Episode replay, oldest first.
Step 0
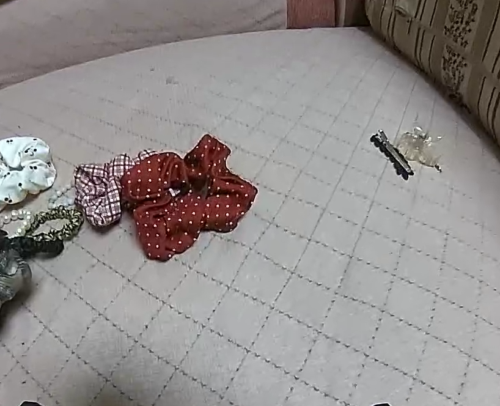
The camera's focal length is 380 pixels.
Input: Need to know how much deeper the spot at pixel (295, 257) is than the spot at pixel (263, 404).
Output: roughly 3 in
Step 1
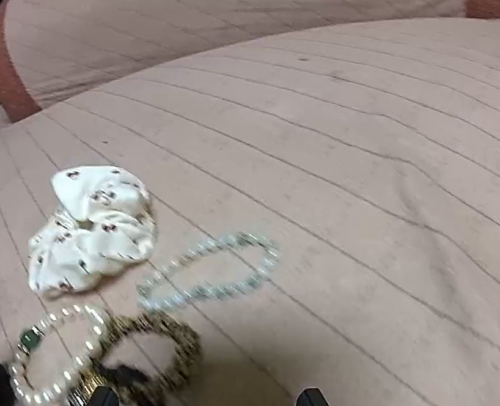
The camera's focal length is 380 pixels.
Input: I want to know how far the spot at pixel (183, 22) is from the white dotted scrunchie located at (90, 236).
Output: roughly 14 in
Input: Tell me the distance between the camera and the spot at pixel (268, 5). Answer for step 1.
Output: roughly 17 in
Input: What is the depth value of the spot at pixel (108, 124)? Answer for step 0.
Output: roughly 16 in
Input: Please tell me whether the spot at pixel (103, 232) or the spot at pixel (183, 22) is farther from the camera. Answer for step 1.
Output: the spot at pixel (183, 22)
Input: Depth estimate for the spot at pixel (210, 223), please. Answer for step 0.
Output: roughly 11 in
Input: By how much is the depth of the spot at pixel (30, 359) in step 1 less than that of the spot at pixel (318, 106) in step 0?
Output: 10 in
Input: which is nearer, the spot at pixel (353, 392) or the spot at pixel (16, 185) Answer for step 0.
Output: the spot at pixel (353, 392)
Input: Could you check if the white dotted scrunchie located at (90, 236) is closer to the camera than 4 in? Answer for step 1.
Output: nope
